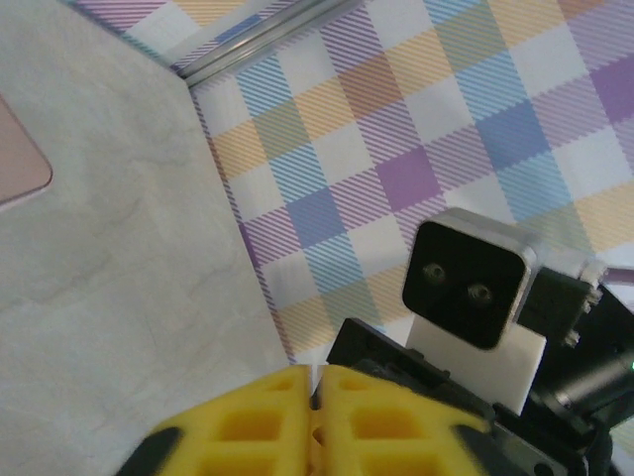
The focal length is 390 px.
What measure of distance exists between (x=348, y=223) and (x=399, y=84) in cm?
25.4

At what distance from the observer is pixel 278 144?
72.3 cm

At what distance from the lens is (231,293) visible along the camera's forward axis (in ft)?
1.868

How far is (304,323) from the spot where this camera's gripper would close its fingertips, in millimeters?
644

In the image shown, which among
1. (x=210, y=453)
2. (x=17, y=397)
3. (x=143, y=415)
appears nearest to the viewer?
(x=210, y=453)

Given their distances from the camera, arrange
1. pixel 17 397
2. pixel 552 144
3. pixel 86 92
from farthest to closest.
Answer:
pixel 552 144, pixel 86 92, pixel 17 397

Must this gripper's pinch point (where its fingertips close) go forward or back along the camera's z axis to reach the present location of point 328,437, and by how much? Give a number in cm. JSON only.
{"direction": "back", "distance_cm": 3.2}

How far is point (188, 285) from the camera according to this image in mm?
477

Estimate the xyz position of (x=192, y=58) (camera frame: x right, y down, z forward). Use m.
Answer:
(-0.216, -0.329, 0.702)

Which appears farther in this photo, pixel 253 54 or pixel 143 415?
pixel 253 54

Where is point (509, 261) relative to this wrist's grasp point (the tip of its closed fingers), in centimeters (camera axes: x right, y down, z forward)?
(6.4, -2.8, 3.4)

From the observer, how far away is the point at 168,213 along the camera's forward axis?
1.626 ft

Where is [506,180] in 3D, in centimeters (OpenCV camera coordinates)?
(31.9, -9.5, 63.0)

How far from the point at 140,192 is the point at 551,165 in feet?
1.991

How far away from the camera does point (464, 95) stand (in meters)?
0.640

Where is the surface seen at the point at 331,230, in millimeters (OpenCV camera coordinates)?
(36, -16, 706)

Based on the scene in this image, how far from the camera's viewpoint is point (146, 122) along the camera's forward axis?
0.525 m

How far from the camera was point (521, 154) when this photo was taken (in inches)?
24.51

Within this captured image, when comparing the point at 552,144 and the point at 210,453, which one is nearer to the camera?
the point at 210,453

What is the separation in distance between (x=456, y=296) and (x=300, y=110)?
62.8 centimetres

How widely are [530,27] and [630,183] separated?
28.9 cm

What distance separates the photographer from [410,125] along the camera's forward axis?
664mm

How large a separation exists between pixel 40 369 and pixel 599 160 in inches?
29.43

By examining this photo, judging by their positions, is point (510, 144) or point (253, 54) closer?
point (510, 144)

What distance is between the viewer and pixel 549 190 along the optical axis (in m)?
0.615

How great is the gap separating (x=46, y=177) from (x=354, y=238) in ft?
1.719

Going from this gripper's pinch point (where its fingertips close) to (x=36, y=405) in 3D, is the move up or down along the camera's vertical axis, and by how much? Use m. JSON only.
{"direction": "down", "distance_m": 0.077}
